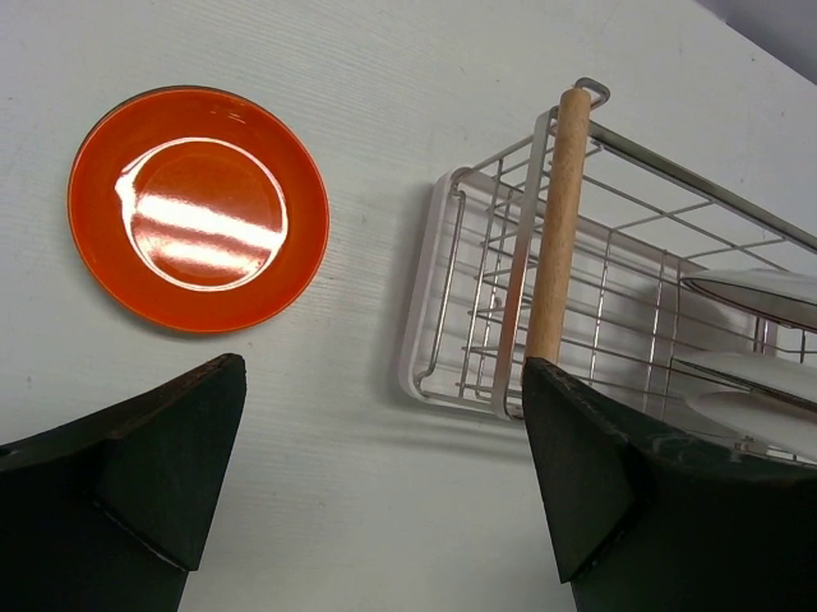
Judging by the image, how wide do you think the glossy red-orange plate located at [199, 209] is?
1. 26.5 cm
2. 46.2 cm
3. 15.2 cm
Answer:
3
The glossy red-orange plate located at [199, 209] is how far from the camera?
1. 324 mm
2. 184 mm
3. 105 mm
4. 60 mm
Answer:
1
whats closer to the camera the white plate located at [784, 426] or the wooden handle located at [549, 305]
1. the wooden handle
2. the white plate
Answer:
1
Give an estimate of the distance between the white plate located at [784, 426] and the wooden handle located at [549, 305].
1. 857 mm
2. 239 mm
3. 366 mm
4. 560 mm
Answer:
2
